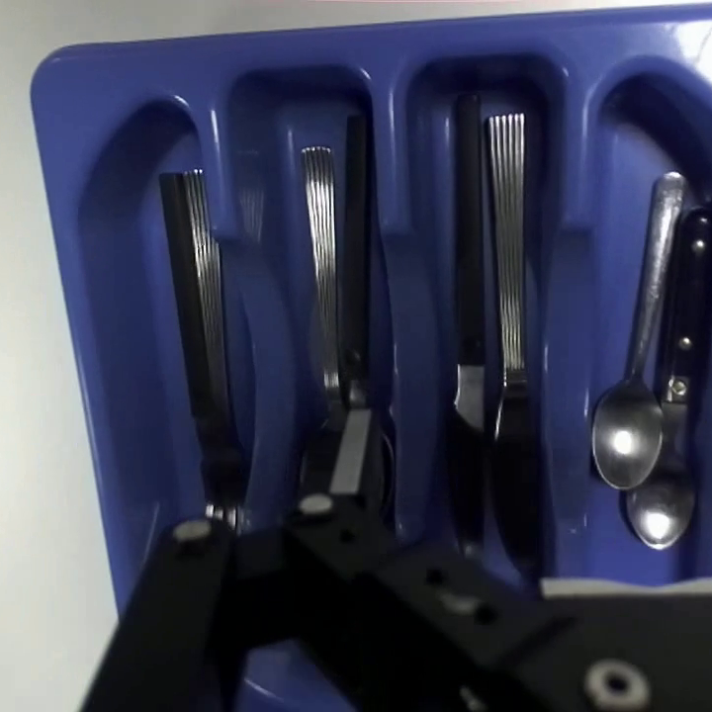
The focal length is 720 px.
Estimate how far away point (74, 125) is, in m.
0.273
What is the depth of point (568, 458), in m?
0.307
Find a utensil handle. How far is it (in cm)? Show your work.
Location: (667, 191)
Edge pixels: (639, 378), (672, 171)
Size in pixels = sqrt((672 - 639)^2 + (378 - 171)^2) = 210 px
Actual size: about 8.4 cm
Distance = focal length * actual size / size in pixels = 720 * 8.4 / 210 = 28.8 cm
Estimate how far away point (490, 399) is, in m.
0.324
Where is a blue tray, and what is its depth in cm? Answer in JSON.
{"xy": [660, 87], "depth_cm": 24.5}
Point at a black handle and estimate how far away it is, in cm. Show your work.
Location: (470, 275)
Edge pixels: (466, 95), (471, 365)
Size in pixels = sqrt((471 - 466)^2 + (365 - 95)^2) = 270 px
Actual size: about 11.1 cm
Distance = focal length * actual size / size in pixels = 720 * 11.1 / 270 = 29.6 cm
